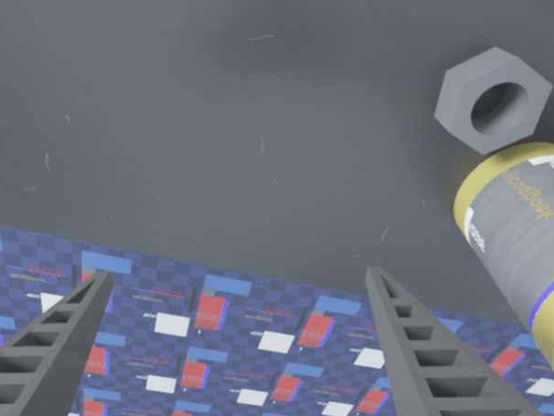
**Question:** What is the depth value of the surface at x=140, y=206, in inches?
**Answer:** 8.8 in.

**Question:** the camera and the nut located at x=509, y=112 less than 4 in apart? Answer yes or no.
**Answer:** no

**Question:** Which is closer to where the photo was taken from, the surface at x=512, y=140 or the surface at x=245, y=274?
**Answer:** The surface at x=512, y=140, it seems.

